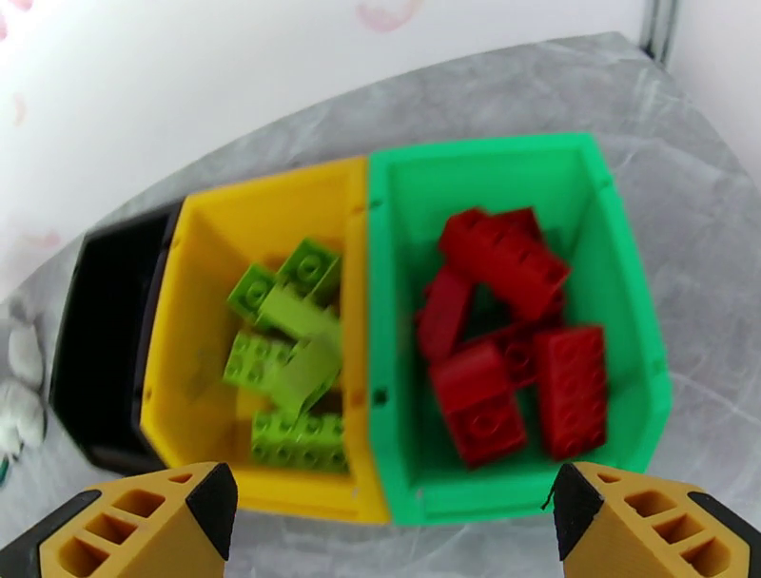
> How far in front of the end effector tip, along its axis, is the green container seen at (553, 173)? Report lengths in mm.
145 mm.
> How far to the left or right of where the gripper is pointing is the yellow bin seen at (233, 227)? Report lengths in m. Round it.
Left 0.10 m.
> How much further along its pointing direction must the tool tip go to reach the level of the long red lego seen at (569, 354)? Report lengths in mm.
79 mm.
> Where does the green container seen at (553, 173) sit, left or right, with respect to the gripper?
Right.
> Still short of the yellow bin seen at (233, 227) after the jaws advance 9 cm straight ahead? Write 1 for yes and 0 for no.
1
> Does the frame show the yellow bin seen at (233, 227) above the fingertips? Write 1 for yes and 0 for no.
1.
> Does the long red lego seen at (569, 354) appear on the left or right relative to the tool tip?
Right.
